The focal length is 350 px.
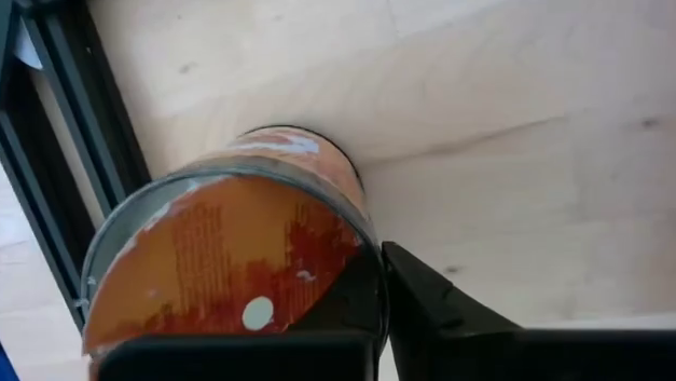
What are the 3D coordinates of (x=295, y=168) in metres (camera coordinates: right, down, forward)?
(-0.011, -0.006, 0.092)

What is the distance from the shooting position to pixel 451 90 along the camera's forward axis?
0.134m

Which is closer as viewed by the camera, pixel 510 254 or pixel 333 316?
pixel 333 316

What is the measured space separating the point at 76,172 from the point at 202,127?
0.079 metres

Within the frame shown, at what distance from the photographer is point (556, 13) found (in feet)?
0.388

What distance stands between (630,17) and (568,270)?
9.6cm

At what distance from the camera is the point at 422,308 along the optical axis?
65 millimetres

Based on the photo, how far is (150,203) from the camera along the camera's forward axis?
0.281 feet

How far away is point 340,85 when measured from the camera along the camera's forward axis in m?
0.143

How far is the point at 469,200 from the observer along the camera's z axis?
14.5cm

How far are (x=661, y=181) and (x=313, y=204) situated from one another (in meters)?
0.132

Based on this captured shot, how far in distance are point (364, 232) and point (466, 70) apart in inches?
3.19

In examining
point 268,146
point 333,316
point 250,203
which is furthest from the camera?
point 268,146

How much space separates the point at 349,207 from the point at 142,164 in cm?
13.3

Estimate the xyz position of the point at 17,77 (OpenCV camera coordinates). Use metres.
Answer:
(-0.152, -0.054, 0.167)

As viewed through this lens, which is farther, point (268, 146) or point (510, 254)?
point (510, 254)

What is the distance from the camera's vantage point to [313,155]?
0.366ft

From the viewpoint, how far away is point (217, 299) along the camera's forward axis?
3.11 inches

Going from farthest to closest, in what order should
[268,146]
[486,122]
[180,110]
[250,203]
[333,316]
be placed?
[180,110], [486,122], [268,146], [250,203], [333,316]

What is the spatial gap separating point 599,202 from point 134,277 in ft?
0.518

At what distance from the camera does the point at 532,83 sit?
12.7 centimetres

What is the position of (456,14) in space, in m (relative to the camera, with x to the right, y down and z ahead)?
(0.043, -0.064, 0.126)

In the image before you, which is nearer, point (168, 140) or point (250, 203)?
point (250, 203)
